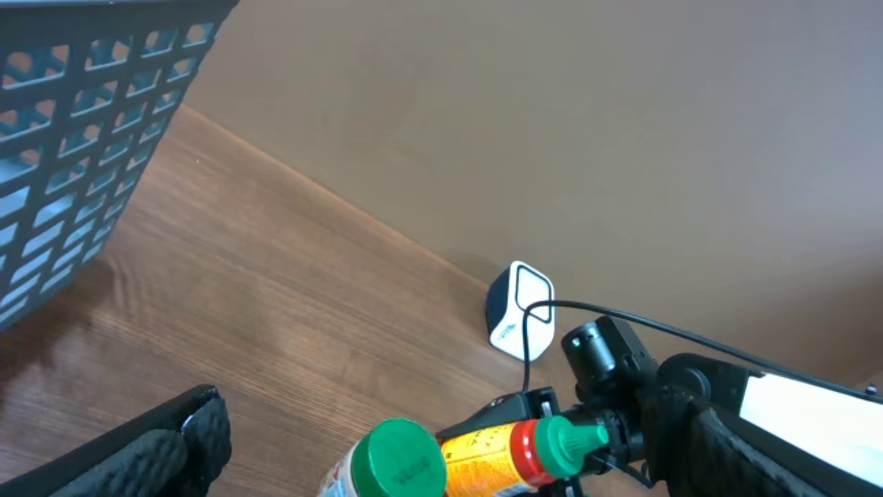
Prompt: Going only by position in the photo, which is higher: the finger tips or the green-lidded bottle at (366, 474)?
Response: the finger tips

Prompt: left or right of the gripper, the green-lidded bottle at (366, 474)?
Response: left

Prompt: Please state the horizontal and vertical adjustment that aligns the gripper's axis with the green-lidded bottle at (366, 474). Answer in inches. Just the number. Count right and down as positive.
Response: -1.4, 4.5

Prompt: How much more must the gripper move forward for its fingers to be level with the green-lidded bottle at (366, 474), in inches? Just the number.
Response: 2.8

